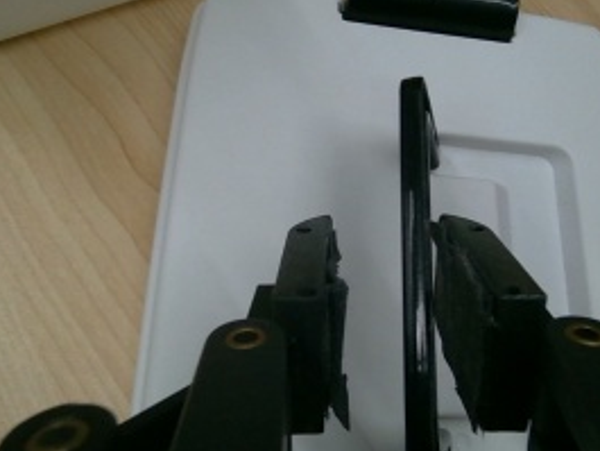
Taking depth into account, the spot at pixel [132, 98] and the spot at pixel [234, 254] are 3.3 inches apart.
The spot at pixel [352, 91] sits 6.9 inches from the camera.
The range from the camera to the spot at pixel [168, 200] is 6.3 inches.
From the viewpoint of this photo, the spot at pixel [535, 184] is 6.9 inches away.
